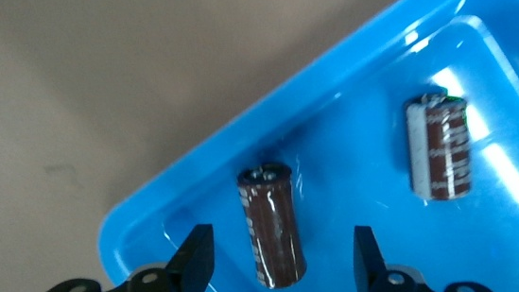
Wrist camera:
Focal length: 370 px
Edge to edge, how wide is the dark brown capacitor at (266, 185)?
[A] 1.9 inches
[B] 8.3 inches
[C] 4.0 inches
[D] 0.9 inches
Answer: [D]
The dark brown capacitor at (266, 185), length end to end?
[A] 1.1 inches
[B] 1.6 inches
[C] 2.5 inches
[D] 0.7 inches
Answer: [C]
